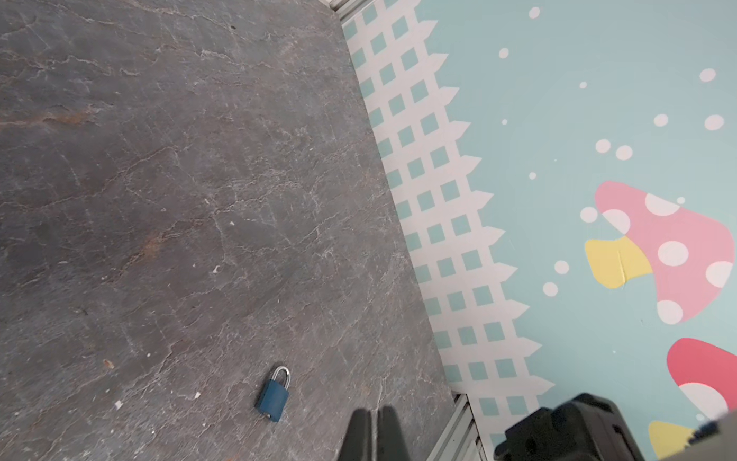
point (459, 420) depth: 601 mm
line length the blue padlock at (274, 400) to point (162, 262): 145 mm
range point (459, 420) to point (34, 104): 647 mm
